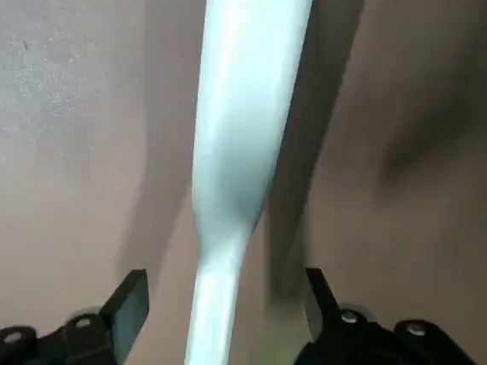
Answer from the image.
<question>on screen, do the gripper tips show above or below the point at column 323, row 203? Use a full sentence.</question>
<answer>In the picture, the gripper tips are below the point at column 323, row 203.</answer>
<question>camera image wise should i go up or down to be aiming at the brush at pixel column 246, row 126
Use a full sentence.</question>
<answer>In my own camera frame, to point at the brush at pixel column 246, row 126 I have to go up.</answer>
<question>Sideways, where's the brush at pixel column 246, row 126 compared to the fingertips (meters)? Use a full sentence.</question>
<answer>Measured sideways from the fingers, the position of the brush at pixel column 246, row 126 is 0.009m right.</answer>
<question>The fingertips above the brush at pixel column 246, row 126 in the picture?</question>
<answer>No.</answer>
